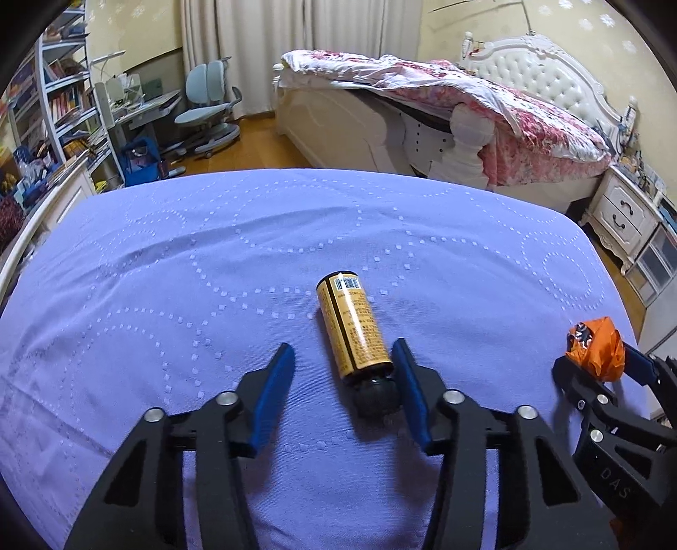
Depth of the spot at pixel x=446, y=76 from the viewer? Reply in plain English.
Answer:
The distance between the lens and the spot at pixel x=446, y=76 is 60.5 cm.
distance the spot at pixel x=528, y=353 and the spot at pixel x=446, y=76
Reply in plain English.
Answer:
A straight line from the spot at pixel x=528, y=353 to the spot at pixel x=446, y=76 would be 91.8 cm long.
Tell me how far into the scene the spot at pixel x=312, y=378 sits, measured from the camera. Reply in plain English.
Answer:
The depth at the spot at pixel x=312, y=378 is 11.7 cm.
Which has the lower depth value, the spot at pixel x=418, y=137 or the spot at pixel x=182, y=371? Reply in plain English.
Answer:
Depth-wise, of the spot at pixel x=418, y=137 and the spot at pixel x=182, y=371, the nearer is the spot at pixel x=182, y=371.
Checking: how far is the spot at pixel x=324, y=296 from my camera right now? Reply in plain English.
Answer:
The image puts the spot at pixel x=324, y=296 at a depth of 12.8 cm.
